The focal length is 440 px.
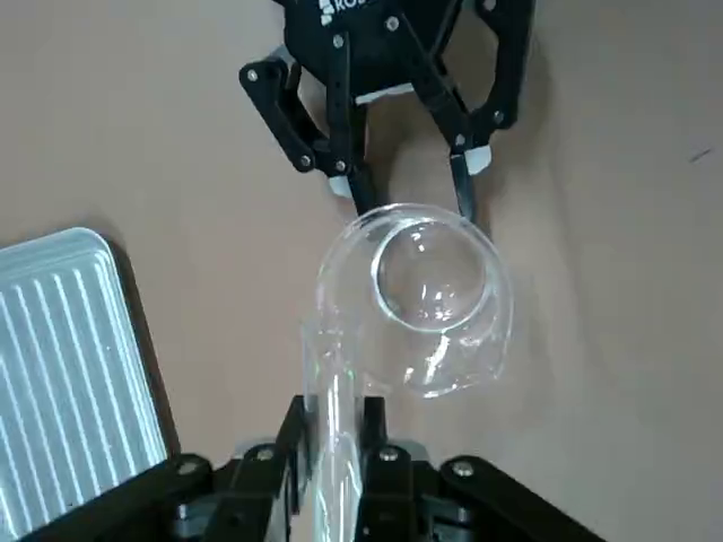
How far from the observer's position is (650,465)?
0.25 metres

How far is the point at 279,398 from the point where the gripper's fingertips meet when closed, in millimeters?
156

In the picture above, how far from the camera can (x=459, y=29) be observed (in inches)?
9.66

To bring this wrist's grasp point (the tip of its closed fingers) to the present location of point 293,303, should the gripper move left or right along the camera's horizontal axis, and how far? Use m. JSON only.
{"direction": "left", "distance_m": 0.038}

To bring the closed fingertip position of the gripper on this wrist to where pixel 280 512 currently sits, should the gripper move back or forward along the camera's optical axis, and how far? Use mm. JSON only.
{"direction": "back", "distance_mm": 50}

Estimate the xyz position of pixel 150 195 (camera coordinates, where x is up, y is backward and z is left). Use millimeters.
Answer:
(57, -304, 148)

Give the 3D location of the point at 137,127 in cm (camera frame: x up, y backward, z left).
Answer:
(10.4, -30.0, 15.6)

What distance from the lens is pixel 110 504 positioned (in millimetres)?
91

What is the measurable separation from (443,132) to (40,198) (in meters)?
0.31

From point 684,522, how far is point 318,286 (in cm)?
25.4

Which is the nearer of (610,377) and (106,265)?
(610,377)

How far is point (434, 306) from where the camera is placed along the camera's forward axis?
263mm

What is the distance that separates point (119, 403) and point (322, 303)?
0.612ft

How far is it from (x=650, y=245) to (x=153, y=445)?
355 mm

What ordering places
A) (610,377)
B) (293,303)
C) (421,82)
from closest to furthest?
(421,82)
(610,377)
(293,303)

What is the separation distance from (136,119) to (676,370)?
1.220ft

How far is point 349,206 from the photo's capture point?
0.894ft

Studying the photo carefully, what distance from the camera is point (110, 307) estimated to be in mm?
318

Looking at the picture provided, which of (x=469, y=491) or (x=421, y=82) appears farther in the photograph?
(x=421, y=82)

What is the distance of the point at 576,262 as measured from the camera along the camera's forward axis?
246mm

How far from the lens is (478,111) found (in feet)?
0.65

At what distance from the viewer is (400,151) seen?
0.26 m

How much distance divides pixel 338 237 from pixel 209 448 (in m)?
0.18

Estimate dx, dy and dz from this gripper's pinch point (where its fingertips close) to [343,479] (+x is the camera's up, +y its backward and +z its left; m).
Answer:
(-0.015, 0.014, -0.002)

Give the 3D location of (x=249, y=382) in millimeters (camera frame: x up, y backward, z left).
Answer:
(-73, -304, 80)

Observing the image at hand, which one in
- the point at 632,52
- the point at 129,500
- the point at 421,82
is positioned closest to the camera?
the point at 129,500

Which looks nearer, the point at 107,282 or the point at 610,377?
the point at 610,377
